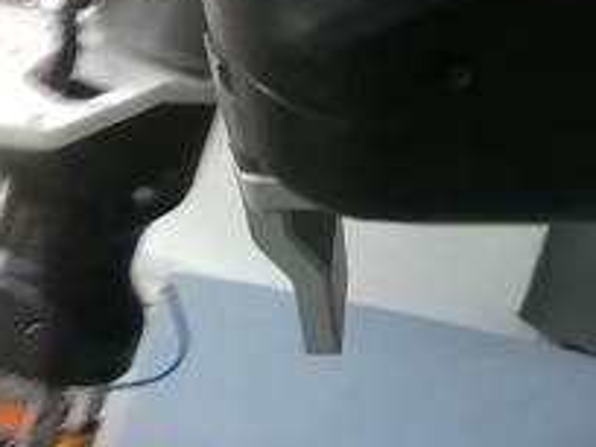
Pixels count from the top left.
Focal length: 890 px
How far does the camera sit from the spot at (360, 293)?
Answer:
Estimated at 53.7in.
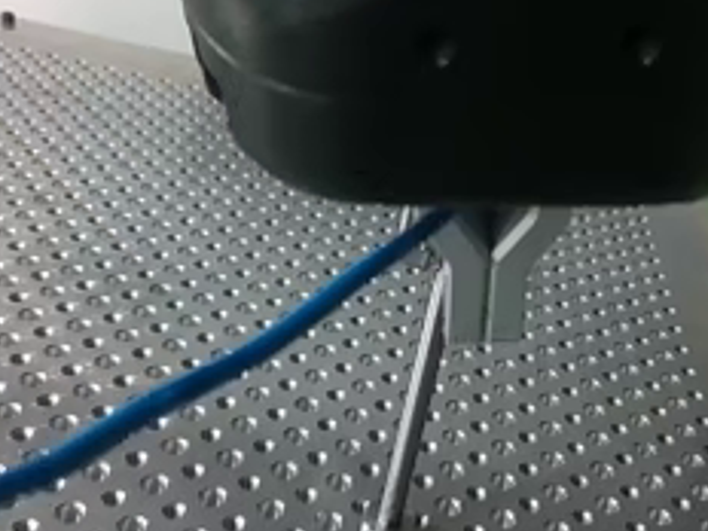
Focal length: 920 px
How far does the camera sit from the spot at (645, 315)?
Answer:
Estimated at 18.9in.
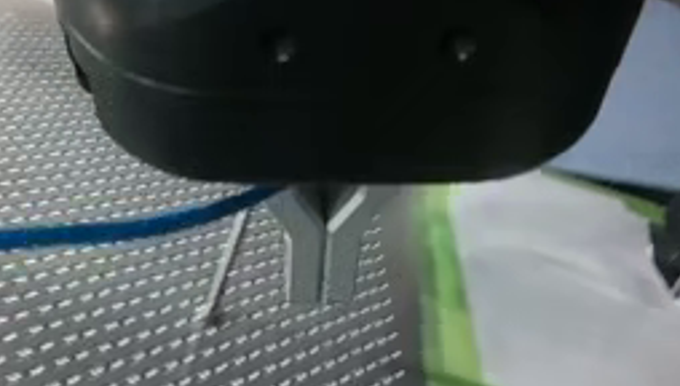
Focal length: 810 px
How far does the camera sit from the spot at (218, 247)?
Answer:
Estimated at 23.1in.
